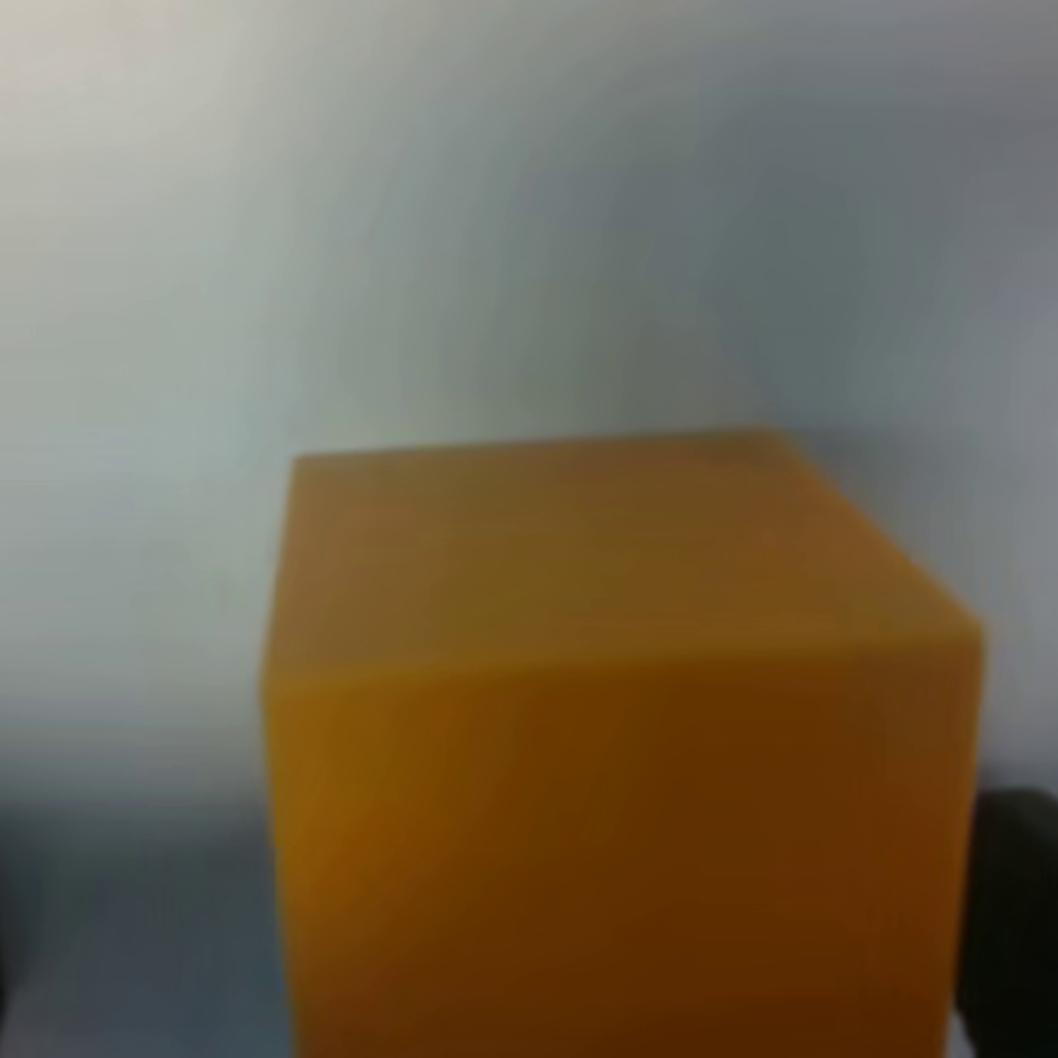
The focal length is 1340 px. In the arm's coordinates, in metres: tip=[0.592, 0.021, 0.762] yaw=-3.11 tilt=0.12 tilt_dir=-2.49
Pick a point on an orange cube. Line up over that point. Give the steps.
Orange cube: at (616, 750)
Where the gripper would land: (449, 865)
Error right in the image ≈ 0.006 m
Error up in the image ≈ 0.026 m
Image right, in the arm's axes = (cos(yaw), sin(yaw)) = (cos(-3.11), sin(-3.11)) = (-1.000, -0.032)
Image up, in the arm's axes = (-sin(yaw), cos(yaw)) = (0.032, -1.000)
Move = error right × image right + error up × image up = 0.006 × (-1.000, -0.032) + 0.026 × (0.032, -1.000) = (-0.005, -0.026) m
Target = tip + move = (0.592, 0.021) + (-0.005, -0.026) = (0.587, -0.005) m
Length of the move = √((-0.005)² + (-0.026)²) = 0.026 m
Lined up to begin with (within 0.02 m)? 0.026 ≥ 0.02, so no
